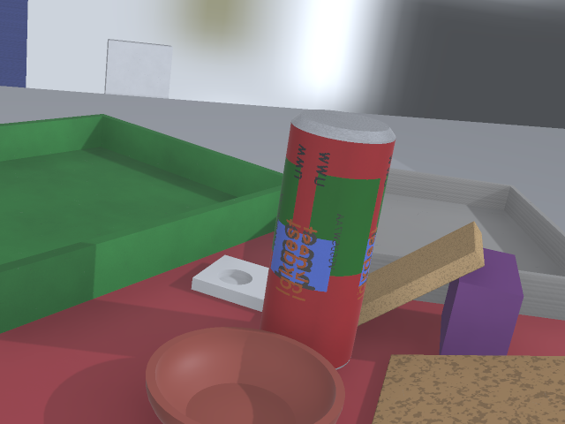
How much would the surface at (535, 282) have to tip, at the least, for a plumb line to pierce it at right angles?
around 90°

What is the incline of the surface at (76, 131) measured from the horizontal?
around 90°

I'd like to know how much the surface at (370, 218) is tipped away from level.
around 90°

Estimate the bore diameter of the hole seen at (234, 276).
around 2.3 cm

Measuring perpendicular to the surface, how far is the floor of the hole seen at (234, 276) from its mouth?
around 0.5 cm

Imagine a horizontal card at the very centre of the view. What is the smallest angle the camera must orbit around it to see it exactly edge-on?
around 19°

